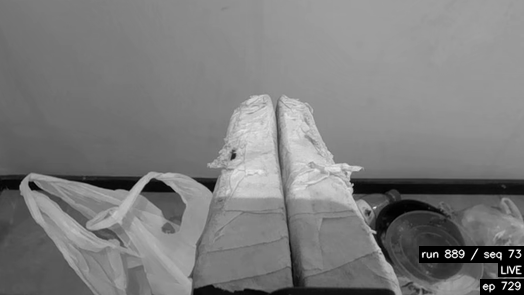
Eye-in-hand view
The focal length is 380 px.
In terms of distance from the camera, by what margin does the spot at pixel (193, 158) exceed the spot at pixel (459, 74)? Around 16 cm
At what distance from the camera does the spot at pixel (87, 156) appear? Around 83 cm
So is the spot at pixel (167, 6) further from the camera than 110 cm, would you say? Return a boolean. False
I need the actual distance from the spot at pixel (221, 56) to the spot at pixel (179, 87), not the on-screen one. Around 10 cm
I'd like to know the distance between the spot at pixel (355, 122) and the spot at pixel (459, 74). Around 20 cm
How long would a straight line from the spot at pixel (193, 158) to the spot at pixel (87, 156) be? Around 24 cm
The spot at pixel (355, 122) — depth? Around 76 cm
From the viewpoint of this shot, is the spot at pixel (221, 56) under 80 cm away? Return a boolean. True
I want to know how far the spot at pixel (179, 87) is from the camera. Around 69 cm
